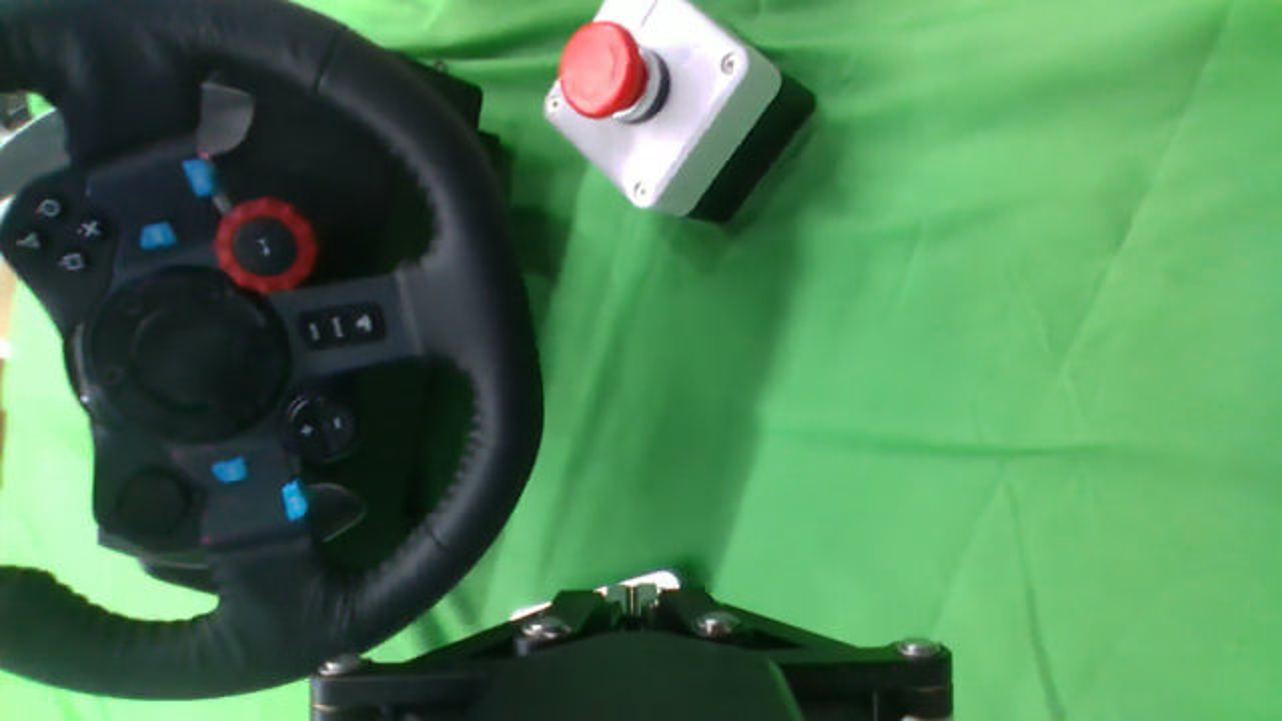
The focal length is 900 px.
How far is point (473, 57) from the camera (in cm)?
47.2
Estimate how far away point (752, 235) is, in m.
0.401
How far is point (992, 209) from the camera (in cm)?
34.8
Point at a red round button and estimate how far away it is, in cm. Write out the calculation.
Position in the image: (603, 61)
Opposite edges: (562, 86), (639, 53)
Size in pixels = √((639 − 562)² + (86 − 53)²) = 84 px
Actual size ≈ 3.2 cm
Distance from the camera = focal length × actual size ÷ size in pixels = 900 × 3.2 ÷ 84 = 34.3 cm
